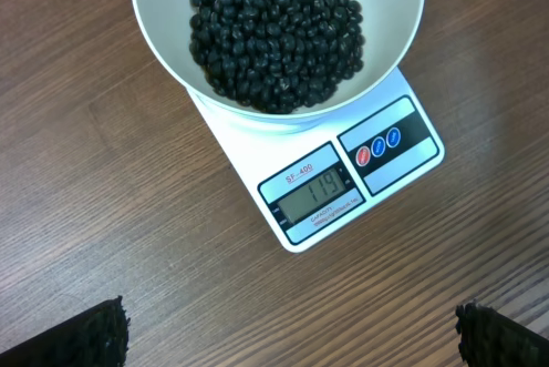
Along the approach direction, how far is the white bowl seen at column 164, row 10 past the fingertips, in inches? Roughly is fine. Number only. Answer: 7
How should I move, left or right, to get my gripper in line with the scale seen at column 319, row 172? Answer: right
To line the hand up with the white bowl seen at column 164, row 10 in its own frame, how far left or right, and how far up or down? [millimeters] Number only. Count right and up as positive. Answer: (-87, 78)
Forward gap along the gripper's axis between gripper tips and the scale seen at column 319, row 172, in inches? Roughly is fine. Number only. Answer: 7
